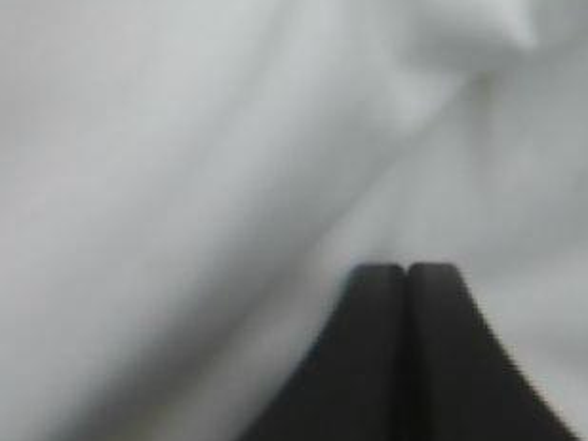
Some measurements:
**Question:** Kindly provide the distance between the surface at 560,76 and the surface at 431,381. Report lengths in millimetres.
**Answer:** ~60 mm

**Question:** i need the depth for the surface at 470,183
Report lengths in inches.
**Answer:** ~5.1 in

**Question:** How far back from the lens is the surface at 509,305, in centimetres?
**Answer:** ~12.9 cm

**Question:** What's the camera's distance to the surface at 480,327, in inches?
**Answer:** ~3.9 in

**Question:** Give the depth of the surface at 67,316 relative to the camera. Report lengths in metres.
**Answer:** ~0.117 m

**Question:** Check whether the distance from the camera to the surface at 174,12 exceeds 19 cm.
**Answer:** no

